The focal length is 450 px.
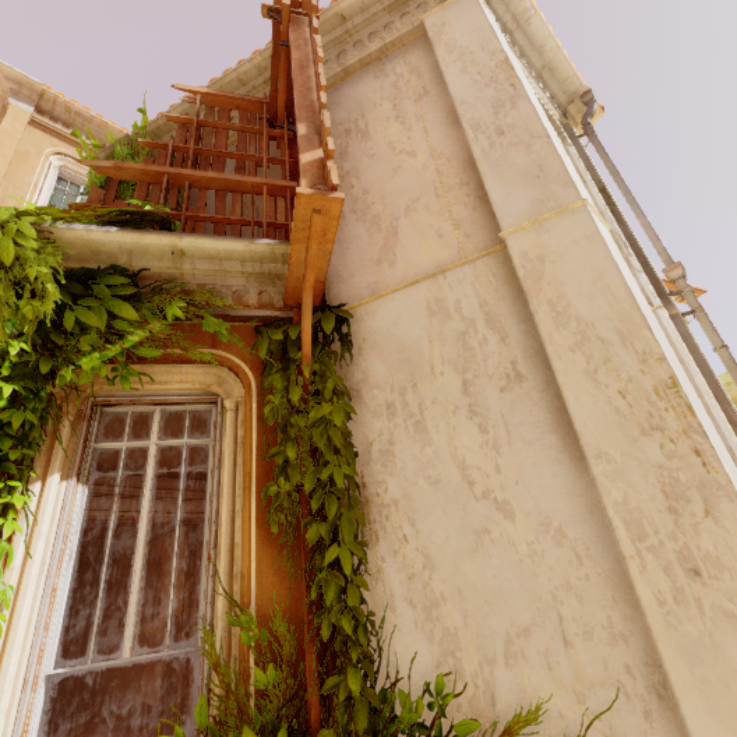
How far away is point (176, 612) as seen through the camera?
906cm

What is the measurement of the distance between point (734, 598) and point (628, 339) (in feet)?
5.05

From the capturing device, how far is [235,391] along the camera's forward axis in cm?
424

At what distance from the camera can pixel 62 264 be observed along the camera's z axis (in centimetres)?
404

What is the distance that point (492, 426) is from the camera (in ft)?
11.0

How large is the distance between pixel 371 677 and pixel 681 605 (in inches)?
76.3

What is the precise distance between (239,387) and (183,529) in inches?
272

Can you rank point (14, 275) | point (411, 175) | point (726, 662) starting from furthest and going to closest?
point (411, 175) → point (14, 275) → point (726, 662)

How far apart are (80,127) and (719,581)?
45.3 feet

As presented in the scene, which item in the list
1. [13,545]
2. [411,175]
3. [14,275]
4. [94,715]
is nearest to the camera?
[13,545]

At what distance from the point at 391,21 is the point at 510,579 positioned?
6705 mm

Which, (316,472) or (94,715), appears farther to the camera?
(94,715)

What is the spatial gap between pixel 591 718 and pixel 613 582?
71 cm

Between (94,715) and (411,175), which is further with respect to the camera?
(94,715)

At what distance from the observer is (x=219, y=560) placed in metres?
3.68

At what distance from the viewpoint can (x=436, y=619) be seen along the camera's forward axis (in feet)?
10.1

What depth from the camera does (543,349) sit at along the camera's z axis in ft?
11.1

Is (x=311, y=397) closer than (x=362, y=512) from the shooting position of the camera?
No

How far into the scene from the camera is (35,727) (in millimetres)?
3125

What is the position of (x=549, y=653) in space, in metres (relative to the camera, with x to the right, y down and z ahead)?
(1.08, 1.69, 2.71)

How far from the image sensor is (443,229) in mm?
4294

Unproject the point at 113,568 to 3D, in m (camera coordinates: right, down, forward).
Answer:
(-6.54, 5.12, 12.06)

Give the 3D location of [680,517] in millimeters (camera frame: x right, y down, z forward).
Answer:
(1771, 837, 2520)
